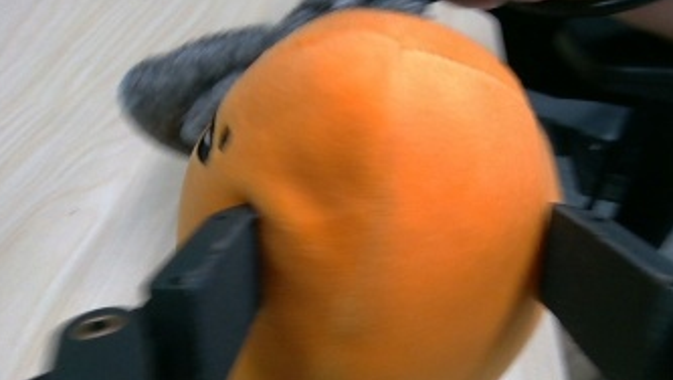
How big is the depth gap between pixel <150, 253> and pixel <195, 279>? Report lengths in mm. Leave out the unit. 145
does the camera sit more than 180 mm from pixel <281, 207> No
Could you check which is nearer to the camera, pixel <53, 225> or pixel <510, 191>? pixel <510, 191>
